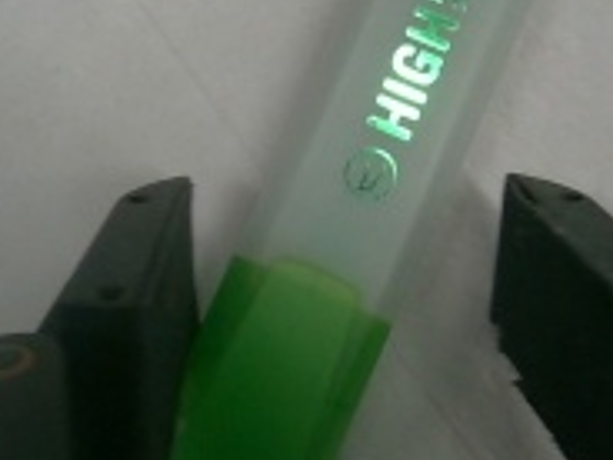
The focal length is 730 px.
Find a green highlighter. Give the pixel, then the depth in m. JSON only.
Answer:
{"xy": [378, 178], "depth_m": 0.102}

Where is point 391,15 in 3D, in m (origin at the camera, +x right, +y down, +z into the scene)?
(0.012, -0.032, 0.105)

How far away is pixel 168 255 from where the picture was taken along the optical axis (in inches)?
3.08

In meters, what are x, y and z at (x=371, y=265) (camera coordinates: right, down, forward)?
(0.009, 0.005, 0.100)

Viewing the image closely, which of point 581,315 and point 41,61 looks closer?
point 581,315

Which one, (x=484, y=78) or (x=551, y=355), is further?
(x=484, y=78)

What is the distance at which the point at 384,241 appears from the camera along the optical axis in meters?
0.101

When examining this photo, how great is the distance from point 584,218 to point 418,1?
1.65 inches

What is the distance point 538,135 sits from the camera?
0.375ft

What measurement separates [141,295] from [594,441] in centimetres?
4.8

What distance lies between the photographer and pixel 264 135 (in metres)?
0.114

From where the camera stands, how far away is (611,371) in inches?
2.77

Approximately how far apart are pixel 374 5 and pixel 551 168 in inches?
1.48

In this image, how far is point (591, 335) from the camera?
0.074 meters

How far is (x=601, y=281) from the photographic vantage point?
7.1 cm

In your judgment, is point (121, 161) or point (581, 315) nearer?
point (581, 315)

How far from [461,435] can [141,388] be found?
59mm

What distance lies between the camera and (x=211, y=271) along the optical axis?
11.2cm
